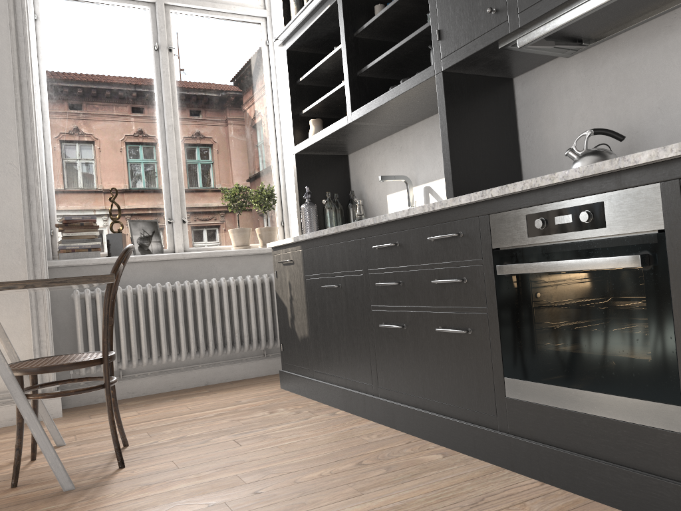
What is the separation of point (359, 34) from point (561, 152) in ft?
4.44

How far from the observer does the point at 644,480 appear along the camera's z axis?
154 centimetres

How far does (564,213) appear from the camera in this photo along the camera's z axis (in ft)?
5.70

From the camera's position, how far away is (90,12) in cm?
423

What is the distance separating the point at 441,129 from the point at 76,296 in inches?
99.1

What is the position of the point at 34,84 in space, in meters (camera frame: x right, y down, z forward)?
(-2.07, -1.19, 4.00)

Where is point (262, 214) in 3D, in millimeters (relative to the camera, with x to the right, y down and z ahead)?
(-628, -370, 4741)

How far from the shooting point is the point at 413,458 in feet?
7.23

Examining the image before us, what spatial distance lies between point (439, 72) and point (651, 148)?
89cm

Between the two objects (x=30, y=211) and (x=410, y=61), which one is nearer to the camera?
(x=410, y=61)

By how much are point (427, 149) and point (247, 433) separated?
179 centimetres

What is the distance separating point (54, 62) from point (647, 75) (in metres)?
3.74

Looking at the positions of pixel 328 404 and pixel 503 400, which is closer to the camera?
pixel 503 400

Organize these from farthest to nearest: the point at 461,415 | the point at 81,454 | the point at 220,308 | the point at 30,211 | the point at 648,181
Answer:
the point at 220,308, the point at 30,211, the point at 81,454, the point at 461,415, the point at 648,181

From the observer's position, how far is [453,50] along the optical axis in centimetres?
243

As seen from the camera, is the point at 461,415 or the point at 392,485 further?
the point at 461,415

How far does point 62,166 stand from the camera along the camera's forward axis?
409cm

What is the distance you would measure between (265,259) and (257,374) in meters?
0.86

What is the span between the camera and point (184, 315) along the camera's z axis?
4175mm

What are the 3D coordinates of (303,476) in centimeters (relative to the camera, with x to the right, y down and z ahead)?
(-13, 77, 211)

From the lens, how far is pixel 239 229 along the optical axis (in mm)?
4395

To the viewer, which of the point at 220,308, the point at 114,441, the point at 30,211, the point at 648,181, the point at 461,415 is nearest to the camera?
the point at 648,181

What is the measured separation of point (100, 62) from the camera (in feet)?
13.9
